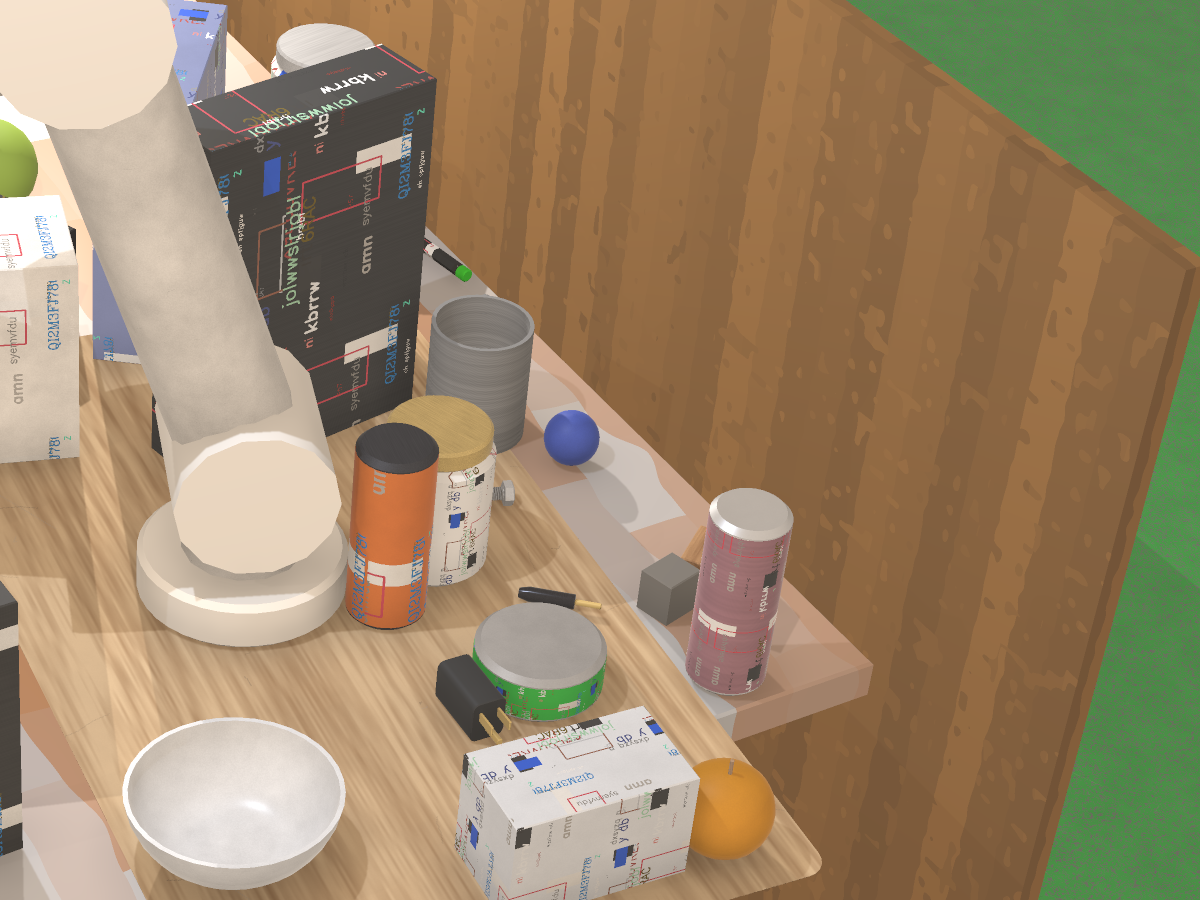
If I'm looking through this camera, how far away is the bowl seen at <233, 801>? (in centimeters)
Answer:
167
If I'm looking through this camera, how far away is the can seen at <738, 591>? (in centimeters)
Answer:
175
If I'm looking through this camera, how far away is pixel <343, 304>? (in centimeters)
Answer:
193
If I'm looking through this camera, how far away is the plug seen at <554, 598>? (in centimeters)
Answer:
186
